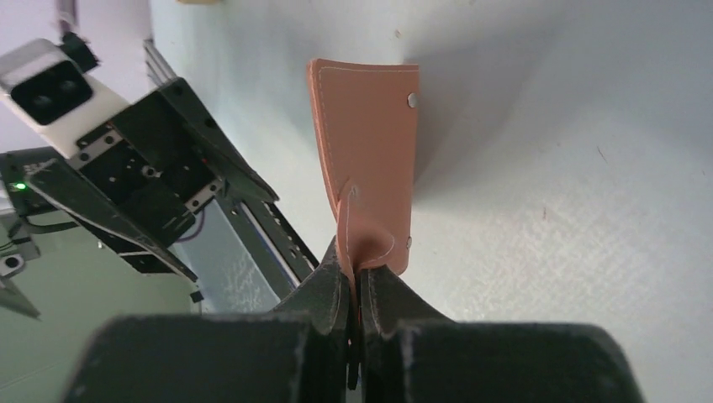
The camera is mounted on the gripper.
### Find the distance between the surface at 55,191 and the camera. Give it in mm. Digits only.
231

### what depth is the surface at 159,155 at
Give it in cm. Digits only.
28.1

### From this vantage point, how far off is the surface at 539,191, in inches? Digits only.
7.5

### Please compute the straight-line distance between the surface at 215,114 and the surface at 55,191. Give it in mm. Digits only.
314

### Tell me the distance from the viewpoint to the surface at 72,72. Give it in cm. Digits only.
24.1

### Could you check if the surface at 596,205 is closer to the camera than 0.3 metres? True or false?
True

